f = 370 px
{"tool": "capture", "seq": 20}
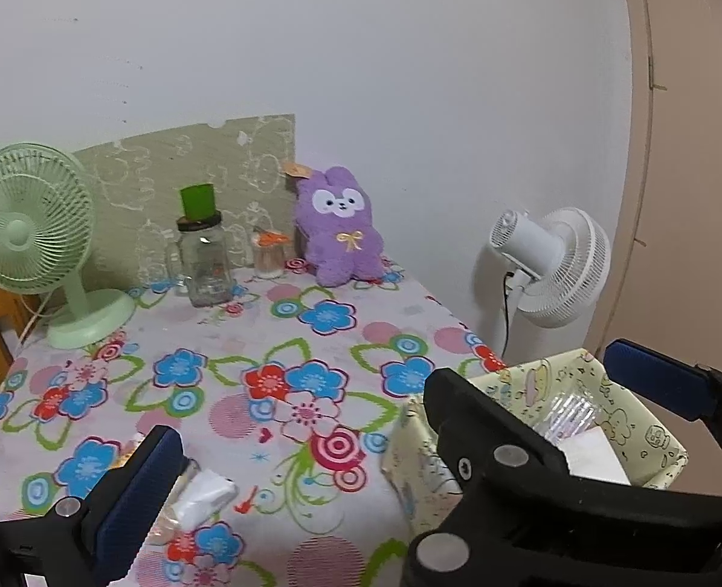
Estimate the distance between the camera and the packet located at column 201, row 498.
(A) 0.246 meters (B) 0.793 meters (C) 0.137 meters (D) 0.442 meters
A
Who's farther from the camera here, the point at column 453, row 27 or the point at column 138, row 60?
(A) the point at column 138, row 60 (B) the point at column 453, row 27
B
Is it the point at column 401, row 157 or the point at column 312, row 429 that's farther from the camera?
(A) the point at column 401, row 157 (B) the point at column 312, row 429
A
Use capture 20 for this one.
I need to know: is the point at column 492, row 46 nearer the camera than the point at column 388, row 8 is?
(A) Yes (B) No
B
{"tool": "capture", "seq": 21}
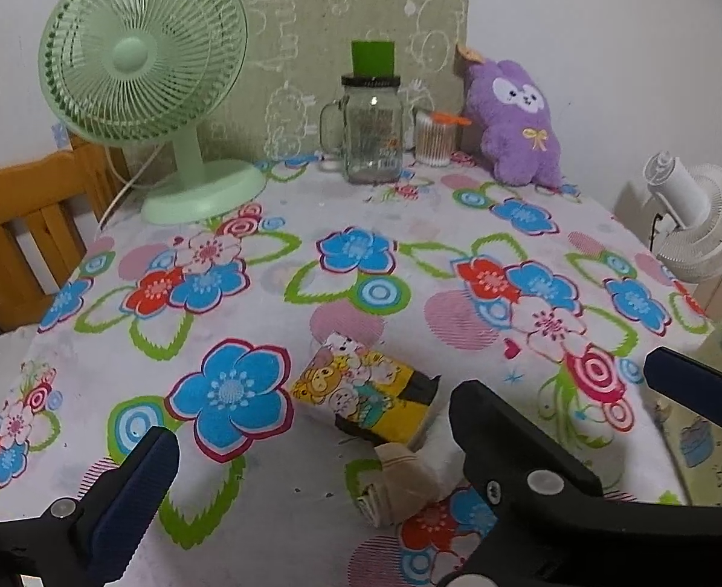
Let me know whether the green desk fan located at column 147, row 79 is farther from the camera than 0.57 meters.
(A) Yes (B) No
B
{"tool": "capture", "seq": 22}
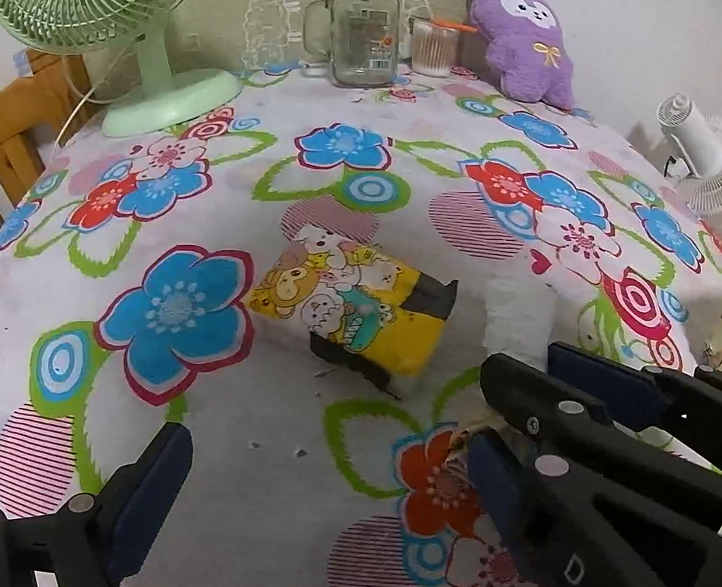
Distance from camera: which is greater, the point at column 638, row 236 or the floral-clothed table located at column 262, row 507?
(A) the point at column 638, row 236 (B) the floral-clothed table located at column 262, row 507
A
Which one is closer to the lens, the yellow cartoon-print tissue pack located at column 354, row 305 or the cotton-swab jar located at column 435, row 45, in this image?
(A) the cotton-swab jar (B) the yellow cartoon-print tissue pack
B
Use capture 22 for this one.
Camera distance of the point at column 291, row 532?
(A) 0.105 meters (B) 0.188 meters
A
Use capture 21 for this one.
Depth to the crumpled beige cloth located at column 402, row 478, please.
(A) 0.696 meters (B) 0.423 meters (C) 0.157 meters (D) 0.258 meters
C
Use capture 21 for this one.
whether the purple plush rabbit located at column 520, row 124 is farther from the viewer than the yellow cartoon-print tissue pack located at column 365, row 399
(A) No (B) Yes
B
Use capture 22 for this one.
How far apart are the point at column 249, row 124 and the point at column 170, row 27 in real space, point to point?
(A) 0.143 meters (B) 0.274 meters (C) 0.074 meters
B
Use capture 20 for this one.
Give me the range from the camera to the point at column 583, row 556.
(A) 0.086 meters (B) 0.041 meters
B
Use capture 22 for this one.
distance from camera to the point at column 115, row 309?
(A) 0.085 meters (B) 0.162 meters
B
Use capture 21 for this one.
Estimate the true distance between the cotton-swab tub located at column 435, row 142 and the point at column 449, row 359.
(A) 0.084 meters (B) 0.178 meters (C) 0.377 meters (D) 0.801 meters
C
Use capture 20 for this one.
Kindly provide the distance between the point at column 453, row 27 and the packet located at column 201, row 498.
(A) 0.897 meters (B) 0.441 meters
A
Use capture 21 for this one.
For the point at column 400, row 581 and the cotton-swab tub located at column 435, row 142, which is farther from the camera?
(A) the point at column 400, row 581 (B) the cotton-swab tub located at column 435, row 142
B
